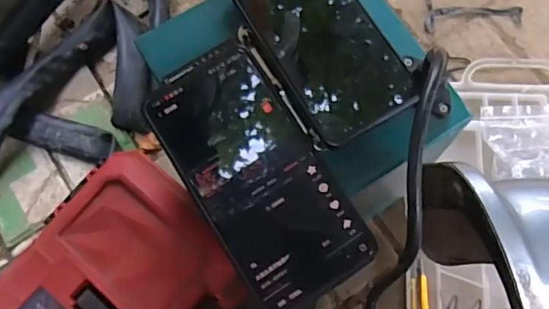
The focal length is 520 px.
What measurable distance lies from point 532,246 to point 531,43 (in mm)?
533

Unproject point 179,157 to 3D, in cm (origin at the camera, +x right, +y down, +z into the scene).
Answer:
(-5.9, 0.1, 33.6)

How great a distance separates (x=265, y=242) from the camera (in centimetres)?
32.5

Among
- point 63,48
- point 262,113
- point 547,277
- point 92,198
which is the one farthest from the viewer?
point 63,48

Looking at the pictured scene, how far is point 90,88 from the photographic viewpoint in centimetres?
75.2

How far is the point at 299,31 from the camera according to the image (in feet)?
1.14

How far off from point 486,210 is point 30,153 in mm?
634

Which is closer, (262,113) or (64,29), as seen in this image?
(262,113)

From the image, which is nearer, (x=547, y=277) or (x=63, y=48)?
(x=547, y=277)

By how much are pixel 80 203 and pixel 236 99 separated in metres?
0.26

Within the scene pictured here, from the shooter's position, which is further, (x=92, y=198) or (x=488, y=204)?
(x=92, y=198)

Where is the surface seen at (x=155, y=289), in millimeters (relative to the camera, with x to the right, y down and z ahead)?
(-105, 121, 492)

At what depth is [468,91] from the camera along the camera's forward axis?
671 mm

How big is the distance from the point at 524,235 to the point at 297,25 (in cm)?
19.2

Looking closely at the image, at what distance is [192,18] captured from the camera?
14.72 inches

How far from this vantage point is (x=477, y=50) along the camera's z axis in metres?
0.70

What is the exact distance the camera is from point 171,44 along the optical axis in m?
0.37

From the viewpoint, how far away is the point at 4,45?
2.394 ft

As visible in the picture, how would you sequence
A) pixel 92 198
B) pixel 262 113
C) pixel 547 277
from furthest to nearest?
pixel 92 198
pixel 262 113
pixel 547 277

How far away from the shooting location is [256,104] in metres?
0.34

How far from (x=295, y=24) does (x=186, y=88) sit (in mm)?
85

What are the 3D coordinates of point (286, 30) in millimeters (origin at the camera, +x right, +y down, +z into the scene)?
(9, -84, 348)

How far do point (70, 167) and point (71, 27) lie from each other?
0.730ft
